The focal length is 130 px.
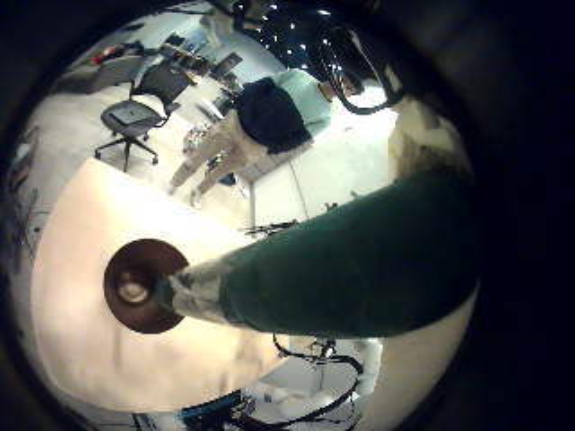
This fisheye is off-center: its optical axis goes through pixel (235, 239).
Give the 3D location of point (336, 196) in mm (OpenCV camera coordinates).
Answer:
(1044, -439, 1151)

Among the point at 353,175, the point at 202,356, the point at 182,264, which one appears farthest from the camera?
the point at 353,175

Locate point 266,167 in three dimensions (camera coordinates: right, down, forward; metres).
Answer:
(0.529, -1.213, 2.098)

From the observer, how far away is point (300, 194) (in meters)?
1.50

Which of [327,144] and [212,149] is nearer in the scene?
[212,149]

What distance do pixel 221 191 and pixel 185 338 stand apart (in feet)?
5.65

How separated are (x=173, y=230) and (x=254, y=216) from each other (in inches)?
64.95

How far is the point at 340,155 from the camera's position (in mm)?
1211

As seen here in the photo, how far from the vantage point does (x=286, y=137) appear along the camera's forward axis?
0.68 metres

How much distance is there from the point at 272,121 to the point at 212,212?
1098 millimetres

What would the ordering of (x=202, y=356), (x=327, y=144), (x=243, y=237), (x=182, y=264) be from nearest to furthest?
(x=182, y=264) → (x=202, y=356) → (x=243, y=237) → (x=327, y=144)

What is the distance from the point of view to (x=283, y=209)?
64.46 inches

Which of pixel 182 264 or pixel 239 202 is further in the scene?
pixel 239 202

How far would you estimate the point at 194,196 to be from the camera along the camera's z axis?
1.33 meters

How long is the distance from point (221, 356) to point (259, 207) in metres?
1.87

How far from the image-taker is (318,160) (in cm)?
144.6

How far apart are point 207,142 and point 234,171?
31.8cm

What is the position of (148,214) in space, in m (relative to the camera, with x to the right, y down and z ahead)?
(-0.277, -0.078, 0.378)

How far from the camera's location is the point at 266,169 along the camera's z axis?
2.13m

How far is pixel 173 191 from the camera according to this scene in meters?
1.25

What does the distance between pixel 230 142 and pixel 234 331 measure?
3.456 feet

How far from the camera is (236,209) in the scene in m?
1.86

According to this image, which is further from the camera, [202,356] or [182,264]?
[202,356]
